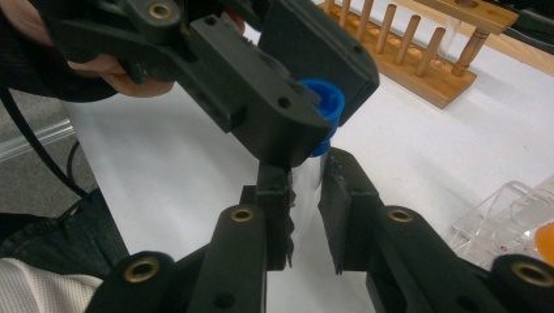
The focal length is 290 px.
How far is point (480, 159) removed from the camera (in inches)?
10.83

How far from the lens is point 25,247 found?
26.1 cm

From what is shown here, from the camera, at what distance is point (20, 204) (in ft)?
3.083

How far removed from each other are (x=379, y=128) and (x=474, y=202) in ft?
0.356

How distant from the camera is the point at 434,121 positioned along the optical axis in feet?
0.999

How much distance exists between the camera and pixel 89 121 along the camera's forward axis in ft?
0.973

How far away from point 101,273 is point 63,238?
5.9 centimetres

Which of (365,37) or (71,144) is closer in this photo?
(365,37)

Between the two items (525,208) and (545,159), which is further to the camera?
(545,159)

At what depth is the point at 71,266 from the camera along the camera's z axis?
10.17 inches

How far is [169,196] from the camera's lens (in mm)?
246

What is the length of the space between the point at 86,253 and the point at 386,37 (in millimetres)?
393

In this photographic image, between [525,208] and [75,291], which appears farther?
[75,291]

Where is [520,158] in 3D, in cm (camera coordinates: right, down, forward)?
(23.9, 0.2, 27.7)

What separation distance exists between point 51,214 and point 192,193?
957 millimetres

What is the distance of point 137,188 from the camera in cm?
25.0

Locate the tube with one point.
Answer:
(307, 189)

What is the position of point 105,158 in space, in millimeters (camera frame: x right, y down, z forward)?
(-163, 2, 269)
